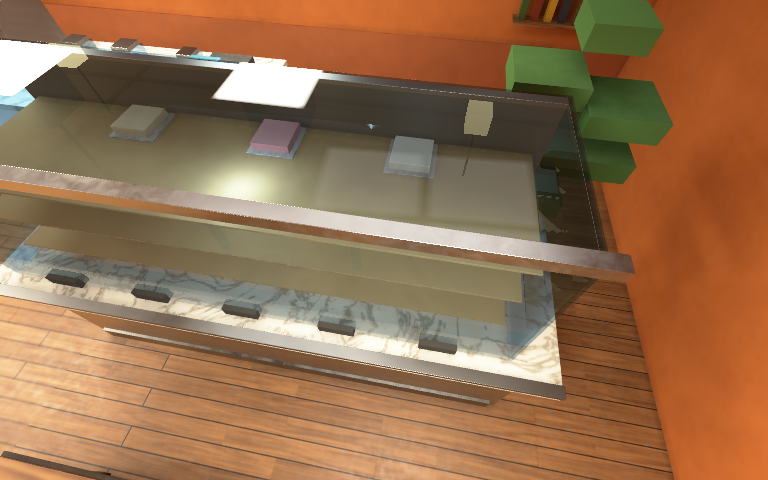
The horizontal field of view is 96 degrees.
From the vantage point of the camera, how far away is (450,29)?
3546mm

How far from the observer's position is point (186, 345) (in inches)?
97.64

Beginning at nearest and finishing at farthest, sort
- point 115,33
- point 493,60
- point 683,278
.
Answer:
1. point 683,278
2. point 493,60
3. point 115,33

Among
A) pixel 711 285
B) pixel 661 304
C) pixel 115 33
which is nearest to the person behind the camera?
pixel 711 285

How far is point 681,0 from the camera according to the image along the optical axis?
8.982 feet

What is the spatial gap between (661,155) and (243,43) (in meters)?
4.301

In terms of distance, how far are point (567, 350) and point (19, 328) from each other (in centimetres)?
418.1

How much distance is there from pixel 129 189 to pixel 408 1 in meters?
3.373

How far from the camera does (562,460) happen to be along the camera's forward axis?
2.189m

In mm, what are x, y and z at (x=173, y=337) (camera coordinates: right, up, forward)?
(-1471, -681, 2423)

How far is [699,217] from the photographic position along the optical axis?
2.240 metres

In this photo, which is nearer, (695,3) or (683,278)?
(683,278)

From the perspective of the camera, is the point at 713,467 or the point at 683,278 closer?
the point at 713,467

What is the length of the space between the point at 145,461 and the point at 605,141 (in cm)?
328.3

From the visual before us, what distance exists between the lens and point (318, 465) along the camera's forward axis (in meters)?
2.170

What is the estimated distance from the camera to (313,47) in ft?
12.733

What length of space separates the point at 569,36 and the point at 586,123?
2457mm

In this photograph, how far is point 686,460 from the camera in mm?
2067

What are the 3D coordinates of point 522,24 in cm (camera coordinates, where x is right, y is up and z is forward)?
(128.7, 200.3, 322.3)

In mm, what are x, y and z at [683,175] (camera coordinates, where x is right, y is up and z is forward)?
(2104, 453, 2436)

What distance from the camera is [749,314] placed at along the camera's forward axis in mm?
1817

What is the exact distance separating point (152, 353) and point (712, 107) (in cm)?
423.2

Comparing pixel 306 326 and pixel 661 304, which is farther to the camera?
pixel 661 304
